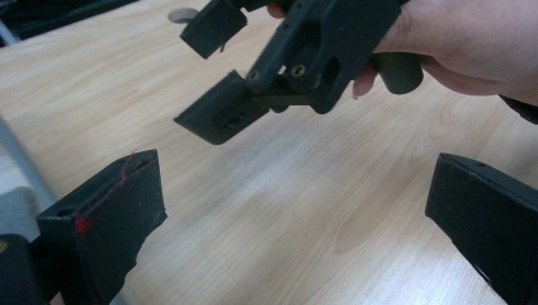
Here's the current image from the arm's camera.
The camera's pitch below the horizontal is 54 degrees.
